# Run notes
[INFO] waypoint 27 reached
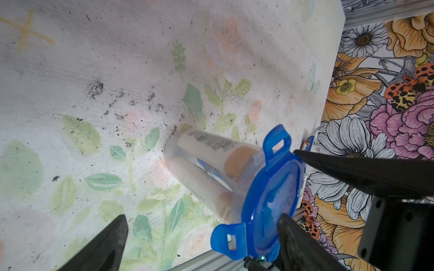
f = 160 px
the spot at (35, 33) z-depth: 12 cm.
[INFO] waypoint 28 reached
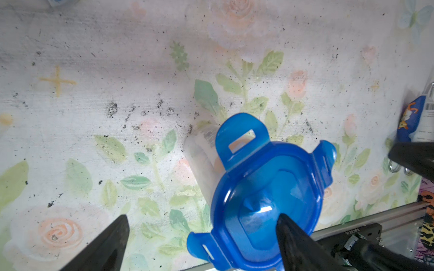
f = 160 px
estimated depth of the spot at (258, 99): 27 cm.
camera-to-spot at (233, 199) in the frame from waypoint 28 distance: 11 cm.
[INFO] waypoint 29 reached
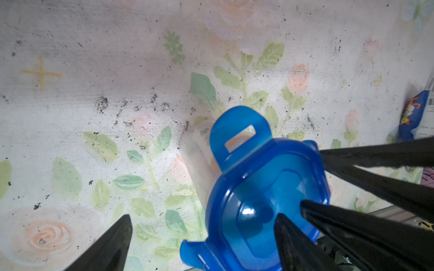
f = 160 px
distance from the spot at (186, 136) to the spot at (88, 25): 16 cm.
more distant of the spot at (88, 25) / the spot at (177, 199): The spot at (177, 199).
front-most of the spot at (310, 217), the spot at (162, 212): The spot at (310, 217).
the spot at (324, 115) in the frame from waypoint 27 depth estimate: 73 cm.
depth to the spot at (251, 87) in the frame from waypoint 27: 33 cm.
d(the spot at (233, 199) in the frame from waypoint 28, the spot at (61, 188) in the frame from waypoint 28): 21 cm.
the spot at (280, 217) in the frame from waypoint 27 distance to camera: 10 cm.
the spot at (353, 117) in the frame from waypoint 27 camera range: 67 cm.
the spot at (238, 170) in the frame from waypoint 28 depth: 11 cm.
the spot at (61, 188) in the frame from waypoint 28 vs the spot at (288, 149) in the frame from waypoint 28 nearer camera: The spot at (288, 149) in the frame from waypoint 28.
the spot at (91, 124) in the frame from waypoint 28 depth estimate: 19 cm.
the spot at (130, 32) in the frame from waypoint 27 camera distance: 17 cm.
